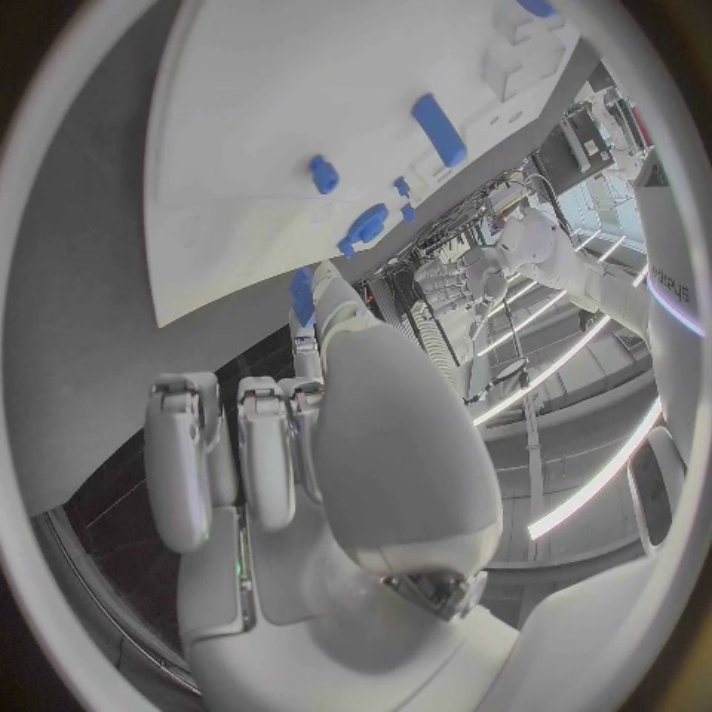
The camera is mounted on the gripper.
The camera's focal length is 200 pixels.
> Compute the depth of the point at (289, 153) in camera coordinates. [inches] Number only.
2.9
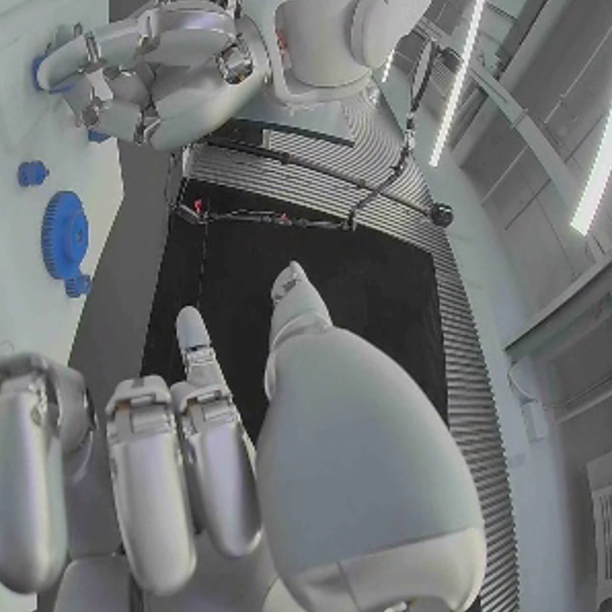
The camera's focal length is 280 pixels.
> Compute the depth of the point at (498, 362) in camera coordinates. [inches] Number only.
64.1
